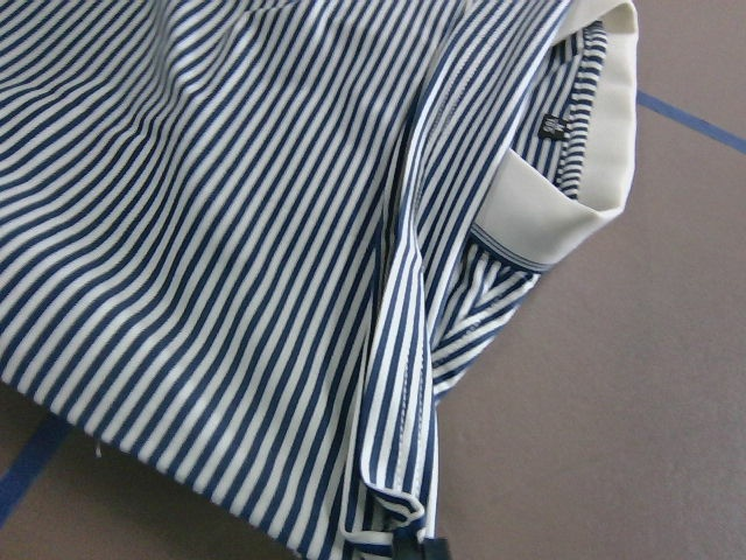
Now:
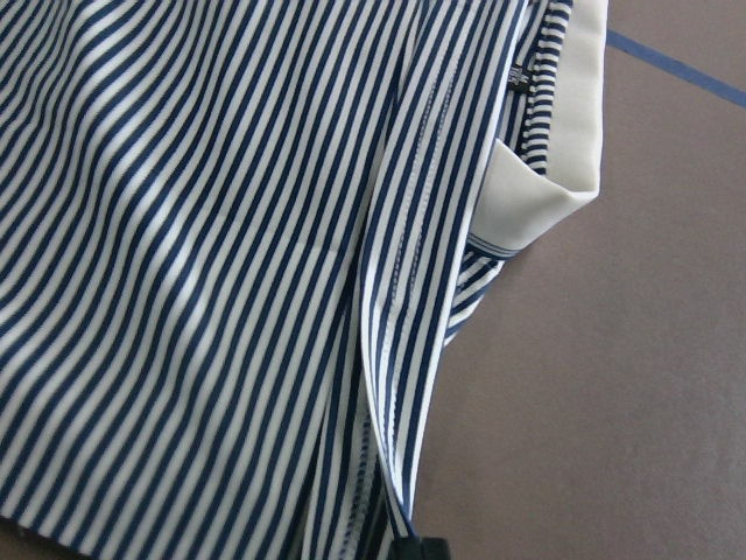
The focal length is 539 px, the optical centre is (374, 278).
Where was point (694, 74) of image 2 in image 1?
[717, 131]
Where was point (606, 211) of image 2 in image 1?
[642, 252]
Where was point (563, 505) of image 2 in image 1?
[611, 513]
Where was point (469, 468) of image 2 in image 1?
[525, 476]
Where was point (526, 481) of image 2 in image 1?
[577, 490]
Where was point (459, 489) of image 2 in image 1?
[518, 494]
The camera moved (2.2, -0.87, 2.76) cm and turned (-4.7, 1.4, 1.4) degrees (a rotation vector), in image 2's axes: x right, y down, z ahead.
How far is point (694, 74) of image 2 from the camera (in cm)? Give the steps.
In image 1: (717, 131)
Lens distortion: small
Corrected for the turn = (717, 131) rotated by (4.7, -1.4, -1.4) degrees = (703, 77)
Disparity in x = 703 − 694 = 9 px, too small to triangulate
Depth by eye ≈ 27.4 cm
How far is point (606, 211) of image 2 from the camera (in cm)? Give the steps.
In image 1: (642, 252)
Lens distortion: small
Corrected for the turn = (642, 252) rotated by (4.7, -1.4, -1.4) degrees = (627, 202)
Disparity in x = 627 − 606 = 21 px
Pixels from centre = 627 − 374 = 253 px
Depth = (focal length × move right − pixels from centre × move ahead) / disparity = (539 × 2.2 − 253 × 2.76) / 21 = (1185.8 − 698.28) / 21 = 487.52 / 21 = 23.2 cm
